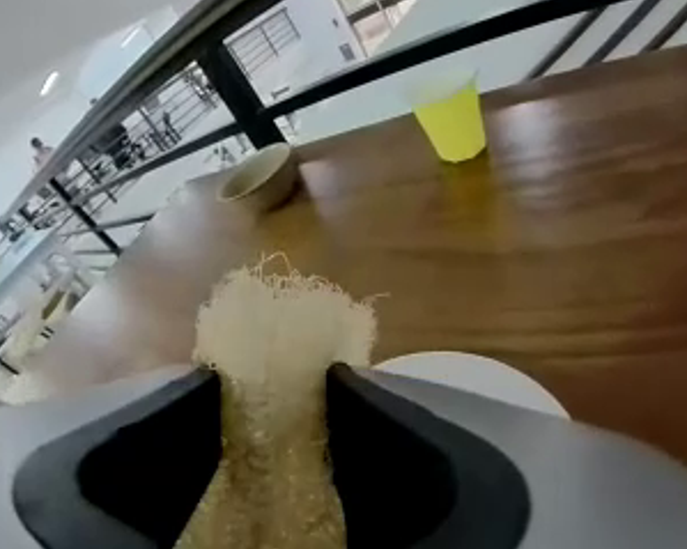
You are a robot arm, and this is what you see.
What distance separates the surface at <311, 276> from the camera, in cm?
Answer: Approx. 31.8 cm
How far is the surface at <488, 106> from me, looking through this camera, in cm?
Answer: Approx. 36.2 cm
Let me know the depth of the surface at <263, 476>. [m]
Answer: Approx. 0.109 m
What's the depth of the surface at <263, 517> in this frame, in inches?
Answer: Approx. 4.4 in
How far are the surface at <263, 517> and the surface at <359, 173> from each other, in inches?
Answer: Approx. 13.9 in
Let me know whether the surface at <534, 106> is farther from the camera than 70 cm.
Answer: No
